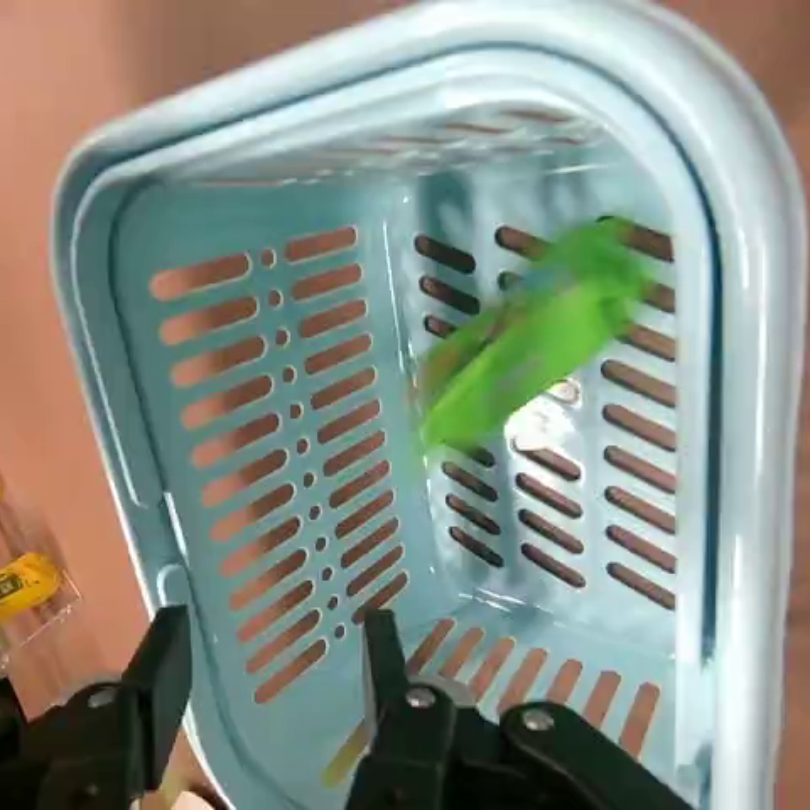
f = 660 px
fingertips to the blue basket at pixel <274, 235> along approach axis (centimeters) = 16
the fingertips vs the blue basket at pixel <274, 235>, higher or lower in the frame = lower
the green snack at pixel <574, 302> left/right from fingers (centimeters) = right: 12
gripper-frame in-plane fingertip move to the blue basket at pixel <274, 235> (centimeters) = left: 1; up: 12
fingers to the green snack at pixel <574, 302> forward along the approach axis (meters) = 0.13
